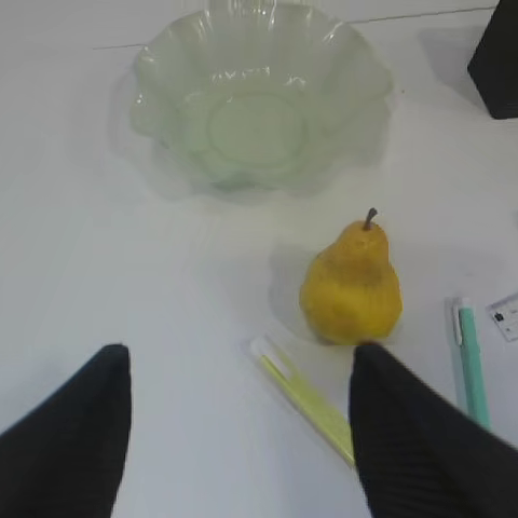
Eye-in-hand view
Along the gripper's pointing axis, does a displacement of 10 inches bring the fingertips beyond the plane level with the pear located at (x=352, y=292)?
yes
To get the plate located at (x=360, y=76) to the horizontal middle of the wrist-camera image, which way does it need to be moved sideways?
left
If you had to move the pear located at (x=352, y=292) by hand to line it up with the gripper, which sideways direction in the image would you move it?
left
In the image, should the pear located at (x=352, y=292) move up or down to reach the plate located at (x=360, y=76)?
up
